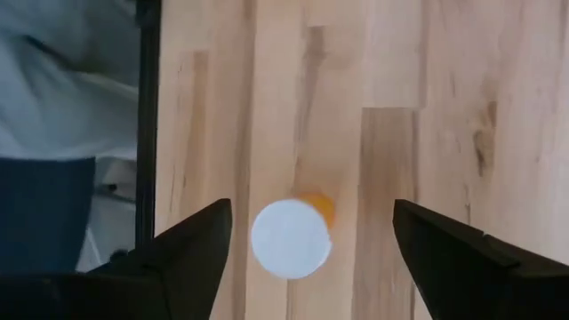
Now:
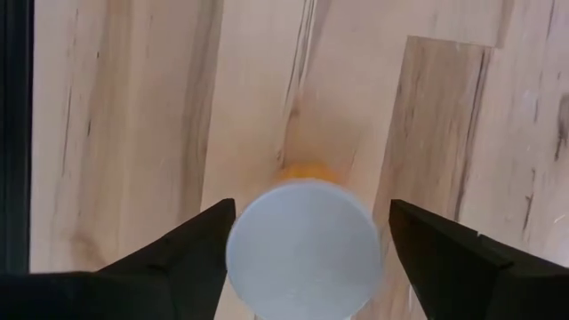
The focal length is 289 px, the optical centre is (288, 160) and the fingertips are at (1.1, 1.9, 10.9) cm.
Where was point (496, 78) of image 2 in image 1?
[425, 128]
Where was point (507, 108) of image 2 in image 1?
[436, 146]
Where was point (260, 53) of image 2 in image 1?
[275, 130]
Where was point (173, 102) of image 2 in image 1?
[229, 161]
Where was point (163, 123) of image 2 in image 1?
[224, 173]
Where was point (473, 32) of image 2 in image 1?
[403, 101]
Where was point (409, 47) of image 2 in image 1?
[364, 114]
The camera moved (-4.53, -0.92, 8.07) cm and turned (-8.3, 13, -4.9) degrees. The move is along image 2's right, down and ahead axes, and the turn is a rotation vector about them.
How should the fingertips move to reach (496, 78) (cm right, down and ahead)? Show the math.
In image 1: (425, 128)
Lens distortion: small
Without the rotation = (425, 128) rotated by (8.3, -13, 4.9) degrees = (357, 97)
Disparity in x = 357 − 496 = -139 px
Pixels from centre = 357 − 288 = 69 px
Depth = (focal length × move right − pixels from centre × move ahead) ÷ disparity = (289 × (-4.53) − 69 × 8.07) ÷ (-139) = (-1309.17 − 556.83) ÷ (-139) = -1866 ÷ (-139) = 13.4 cm
Right of the camera ≈ 9.8 cm
Down from the camera ≈ -3.9 cm
From the fingertips = (right, down, depth) − fingertips = (9.8, -3.9, 13.4) − (1.1, 1.9, 10.9) = (8.7, -5.8, 2.5) cm
Between the fingers? no
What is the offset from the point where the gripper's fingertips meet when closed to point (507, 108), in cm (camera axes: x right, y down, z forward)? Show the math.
In image 1: (436, 146)
Lens distortion: small
Without the rotation = (436, 146) rotated by (8.3, -13, 4.9) degrees = (364, 116)
Disparity in x = 364 − 507 = -143 px
Pixels from centre = 364 − 288 = 76 px
Depth = (focal length × move right − pixels from centre × move ahead) ÷ disparity = (289 × (-4.53) − 76 × 8.07) ÷ (-143) = (-1309.17 − 613.32) ÷ (-143) = -1922.49 ÷ (-143) = 13.4 cm
Right of the camera = (x − centre x) × depth ÷ focal length = (507 − 288) × 13.4 ÷ 289 = 10.2 cm
Down from the camera = (y − centre y) × depth ÷ focal length = (108 − 160) × 13.4 ÷ 289 = -2.4 cm
From the fingertips = (right, down, depth) − fingertips = (10.2, -2.4, 13.4) − (1.1, 1.9, 10.9) = (9.1, -4.3, 2.5) cm
Between the fingers? no
